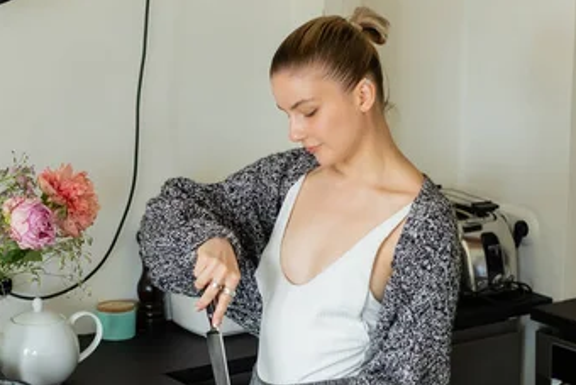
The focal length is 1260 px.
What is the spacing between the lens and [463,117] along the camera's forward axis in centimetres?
303

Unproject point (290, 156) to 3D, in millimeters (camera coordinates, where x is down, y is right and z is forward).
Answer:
(-61, 4, 2159)

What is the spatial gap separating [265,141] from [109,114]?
387mm

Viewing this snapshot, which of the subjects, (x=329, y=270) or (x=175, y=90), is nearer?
(x=329, y=270)

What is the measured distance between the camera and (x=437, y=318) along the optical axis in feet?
5.83

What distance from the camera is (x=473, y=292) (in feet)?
8.99

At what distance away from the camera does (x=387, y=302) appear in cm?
183

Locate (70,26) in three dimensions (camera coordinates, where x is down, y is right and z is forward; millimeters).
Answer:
(-313, -410, 2356)

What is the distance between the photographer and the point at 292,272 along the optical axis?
1.99 metres

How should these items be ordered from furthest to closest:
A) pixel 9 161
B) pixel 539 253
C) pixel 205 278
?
pixel 539 253 > pixel 9 161 > pixel 205 278

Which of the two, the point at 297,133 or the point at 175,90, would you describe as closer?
the point at 297,133

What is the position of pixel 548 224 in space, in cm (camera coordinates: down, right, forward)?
(7, 58, 287)

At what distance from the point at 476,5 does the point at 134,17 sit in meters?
0.91

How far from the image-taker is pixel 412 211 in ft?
6.10

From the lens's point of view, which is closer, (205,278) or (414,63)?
(205,278)

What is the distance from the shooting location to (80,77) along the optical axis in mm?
2381

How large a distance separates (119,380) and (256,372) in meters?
0.28

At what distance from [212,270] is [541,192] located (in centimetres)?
124

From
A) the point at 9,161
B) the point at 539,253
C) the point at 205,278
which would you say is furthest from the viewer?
the point at 539,253

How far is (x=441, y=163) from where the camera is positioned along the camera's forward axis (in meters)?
3.05

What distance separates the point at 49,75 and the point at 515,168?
114 centimetres

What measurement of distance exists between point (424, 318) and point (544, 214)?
1170mm

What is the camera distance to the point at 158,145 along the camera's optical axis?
8.24 ft
